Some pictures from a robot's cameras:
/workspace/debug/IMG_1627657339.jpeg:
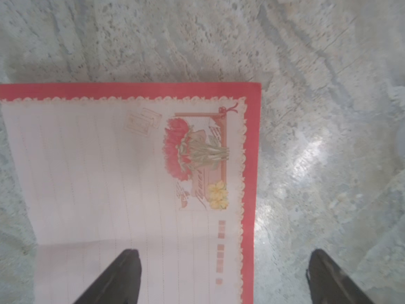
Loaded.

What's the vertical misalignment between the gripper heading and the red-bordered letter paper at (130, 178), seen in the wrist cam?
0.007 m up
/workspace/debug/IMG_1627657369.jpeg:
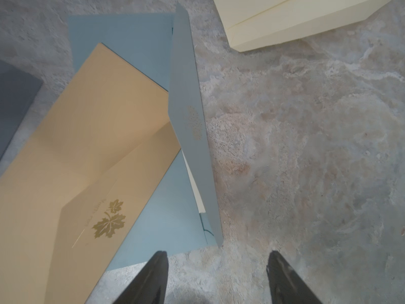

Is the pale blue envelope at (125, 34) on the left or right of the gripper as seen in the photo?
Left
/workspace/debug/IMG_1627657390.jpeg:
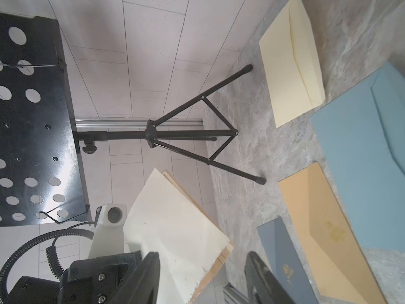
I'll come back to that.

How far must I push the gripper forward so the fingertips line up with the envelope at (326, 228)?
0.172 m
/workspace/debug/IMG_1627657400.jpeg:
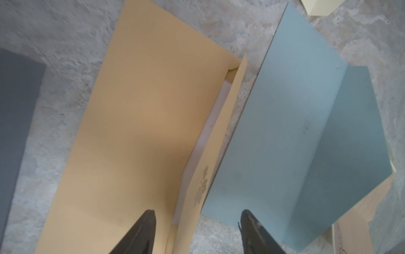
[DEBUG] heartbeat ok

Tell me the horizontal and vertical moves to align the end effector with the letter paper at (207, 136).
0.010 m right and 0.027 m up
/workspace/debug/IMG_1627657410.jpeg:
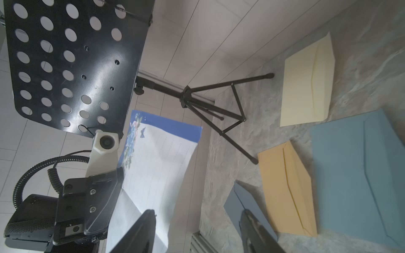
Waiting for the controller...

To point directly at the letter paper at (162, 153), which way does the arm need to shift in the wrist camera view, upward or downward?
Up
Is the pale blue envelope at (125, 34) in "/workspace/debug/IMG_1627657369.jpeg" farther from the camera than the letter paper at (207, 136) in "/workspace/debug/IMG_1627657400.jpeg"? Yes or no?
Yes
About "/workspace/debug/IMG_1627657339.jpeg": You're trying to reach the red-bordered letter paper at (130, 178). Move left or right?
Left
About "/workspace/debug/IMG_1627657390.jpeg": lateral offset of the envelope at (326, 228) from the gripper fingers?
0.233 m right
